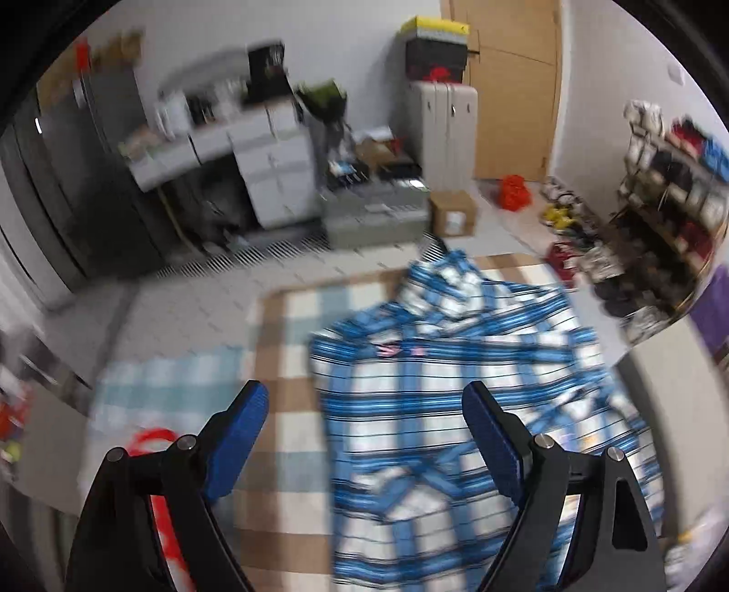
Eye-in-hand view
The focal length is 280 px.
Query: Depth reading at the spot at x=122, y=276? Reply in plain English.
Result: The depth of the spot at x=122, y=276 is 130.8cm.
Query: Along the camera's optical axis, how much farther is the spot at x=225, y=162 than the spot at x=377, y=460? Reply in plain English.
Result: The distance from the camera to the spot at x=225, y=162 exceeds that to the spot at x=377, y=460 by 94.9cm.
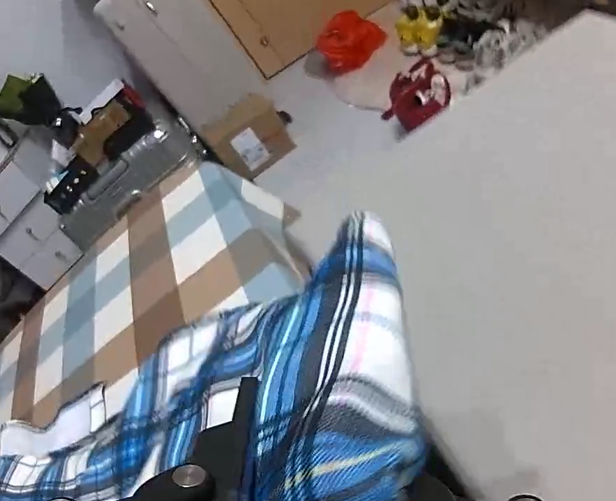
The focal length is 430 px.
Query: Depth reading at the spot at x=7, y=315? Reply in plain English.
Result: The depth of the spot at x=7, y=315 is 147.3cm.
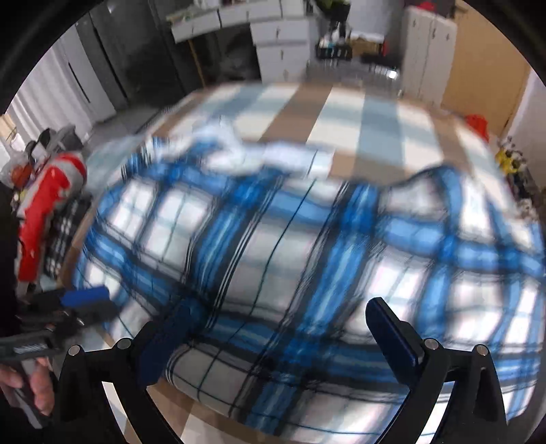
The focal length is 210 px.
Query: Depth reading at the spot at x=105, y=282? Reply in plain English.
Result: The depth of the spot at x=105, y=282 is 19.9cm.
